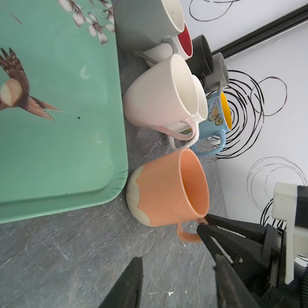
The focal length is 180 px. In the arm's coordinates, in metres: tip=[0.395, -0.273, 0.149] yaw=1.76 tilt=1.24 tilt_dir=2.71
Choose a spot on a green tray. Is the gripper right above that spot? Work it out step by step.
Green tray: at (36, 152)
Going straight down, the gripper lands at: (44, 256)
Offset right in the image: about -0.032 m
Offset up in the image: about 0.083 m
Image right, in the arm's axes = (cos(yaw), sin(yaw)) = (cos(1.76), sin(1.76)) = (-0.188, 0.982)
Image up, in the arm's axes = (-sin(yaw), cos(yaw)) = (-0.982, -0.188)
Move = offset right * image right + offset up * image up = -0.032 * (-0.188, 0.982) + 0.083 * (-0.982, -0.188) = (-0.075, -0.047) m
New position = tip + move = (0.395, -0.273) + (-0.075, -0.047) = (0.320, -0.320) m
Length of the move = sqrt((-0.075)^2 + (-0.047)^2) = 0.089 m
Lined up (within 0.02 m)? 0.089 >= 0.02, so no
